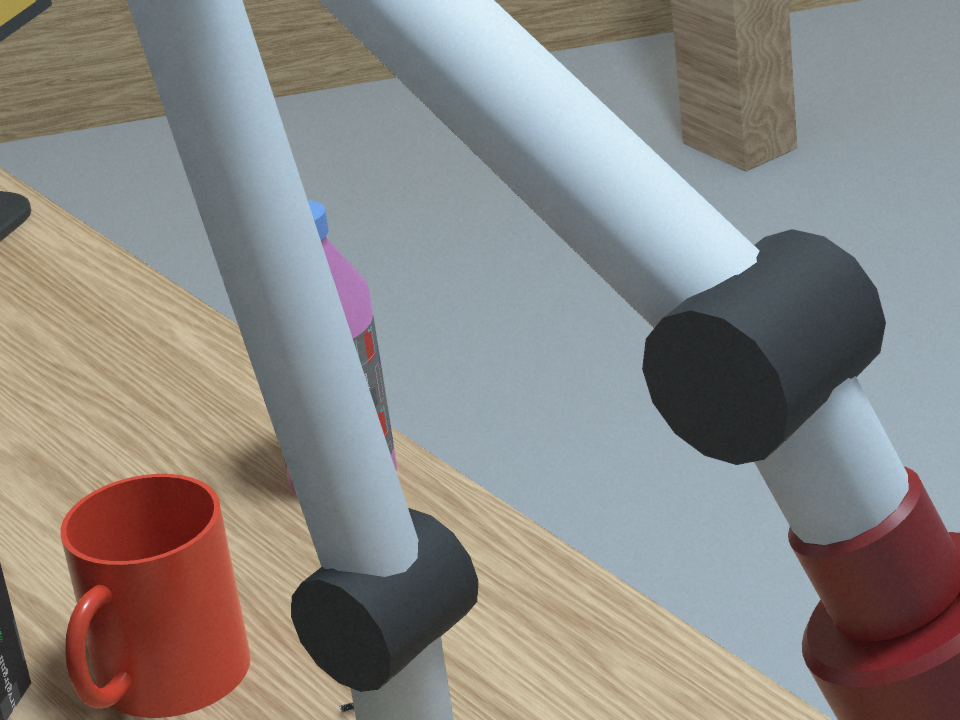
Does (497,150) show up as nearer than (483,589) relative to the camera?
Yes

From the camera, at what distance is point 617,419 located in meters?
3.08

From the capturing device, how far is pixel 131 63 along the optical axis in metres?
3.98

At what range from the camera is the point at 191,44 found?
1.01 metres

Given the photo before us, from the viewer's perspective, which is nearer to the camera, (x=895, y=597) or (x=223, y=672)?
(x=895, y=597)

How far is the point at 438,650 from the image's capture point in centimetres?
114.3

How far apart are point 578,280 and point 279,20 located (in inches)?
33.30

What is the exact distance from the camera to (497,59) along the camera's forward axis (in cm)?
88.7

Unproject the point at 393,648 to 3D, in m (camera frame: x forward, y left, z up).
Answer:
(1.102, 0.038, -0.125)

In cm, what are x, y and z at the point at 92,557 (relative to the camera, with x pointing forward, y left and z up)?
(131.5, 20.1, -10.2)

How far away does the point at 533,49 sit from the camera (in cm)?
89.3

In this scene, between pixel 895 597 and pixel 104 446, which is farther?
pixel 104 446

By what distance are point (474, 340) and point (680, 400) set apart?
243.3cm

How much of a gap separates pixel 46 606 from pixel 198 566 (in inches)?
6.53

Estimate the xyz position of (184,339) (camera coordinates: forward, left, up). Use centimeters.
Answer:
(163.7, 19.1, 1.3)

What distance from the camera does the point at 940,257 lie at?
10.938 ft

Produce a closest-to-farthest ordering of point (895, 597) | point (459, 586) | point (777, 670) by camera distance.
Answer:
point (895, 597) → point (459, 586) → point (777, 670)

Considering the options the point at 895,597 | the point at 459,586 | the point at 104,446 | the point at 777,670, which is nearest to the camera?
the point at 895,597

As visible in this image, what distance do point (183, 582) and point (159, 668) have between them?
2.00 inches

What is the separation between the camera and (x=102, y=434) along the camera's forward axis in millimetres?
1545

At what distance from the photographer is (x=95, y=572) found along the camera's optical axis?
125.5 centimetres

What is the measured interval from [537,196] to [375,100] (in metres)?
3.13

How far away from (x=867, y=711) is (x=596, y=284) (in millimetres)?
2500
